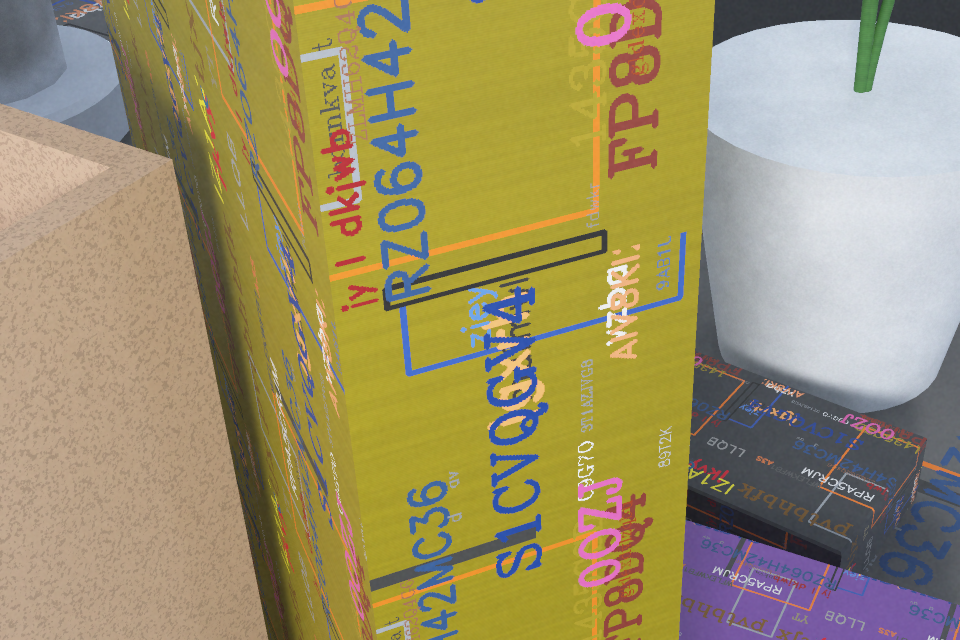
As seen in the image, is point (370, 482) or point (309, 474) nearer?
point (370, 482)

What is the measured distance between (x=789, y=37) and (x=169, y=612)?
1.145ft

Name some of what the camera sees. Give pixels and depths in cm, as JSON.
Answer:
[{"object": "box", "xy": [795, 467], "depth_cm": 44.2}]

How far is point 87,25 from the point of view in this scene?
0.84 meters

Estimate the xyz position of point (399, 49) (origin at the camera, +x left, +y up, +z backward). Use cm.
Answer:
(0.9, 3.1, -15.5)

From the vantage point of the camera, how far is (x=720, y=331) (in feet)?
1.73

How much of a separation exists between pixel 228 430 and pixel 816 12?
2.51 metres

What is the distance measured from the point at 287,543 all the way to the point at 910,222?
0.25 metres

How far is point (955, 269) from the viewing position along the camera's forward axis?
1.523ft

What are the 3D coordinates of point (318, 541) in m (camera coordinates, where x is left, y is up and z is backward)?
(0.028, -0.039, -0.239)

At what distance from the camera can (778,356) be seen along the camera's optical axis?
49.7 centimetres

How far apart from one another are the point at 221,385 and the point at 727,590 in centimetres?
14.9

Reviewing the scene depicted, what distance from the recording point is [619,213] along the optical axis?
0.589 ft

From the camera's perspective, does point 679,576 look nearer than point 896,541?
Yes

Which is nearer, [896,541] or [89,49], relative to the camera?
[896,541]

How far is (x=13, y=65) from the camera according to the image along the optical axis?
2.186 ft

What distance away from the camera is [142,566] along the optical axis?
0.824 feet

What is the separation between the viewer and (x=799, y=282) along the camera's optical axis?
46.7 centimetres
